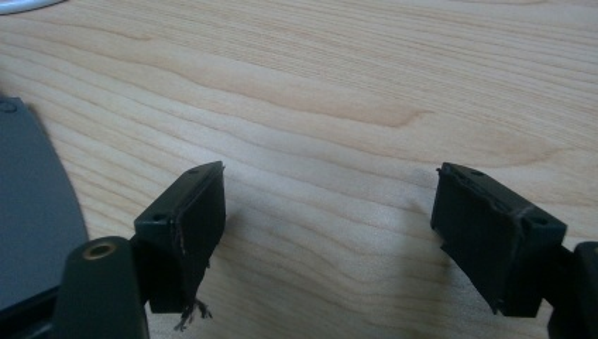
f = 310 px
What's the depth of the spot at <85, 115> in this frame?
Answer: 0.129m.
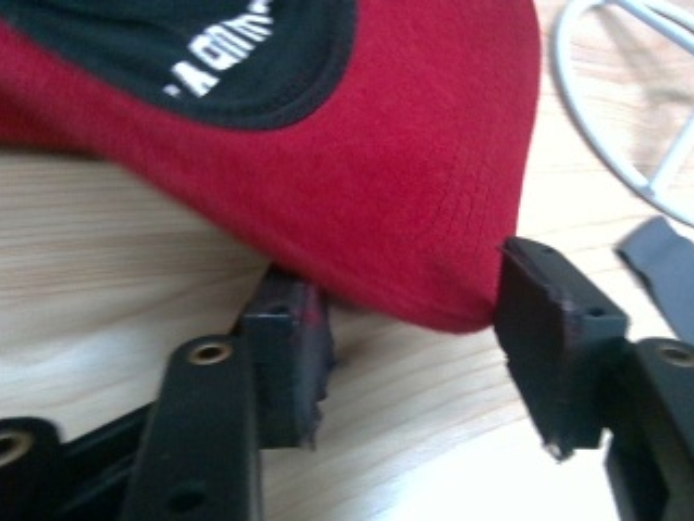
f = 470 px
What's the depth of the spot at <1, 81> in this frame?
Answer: 0.102m.
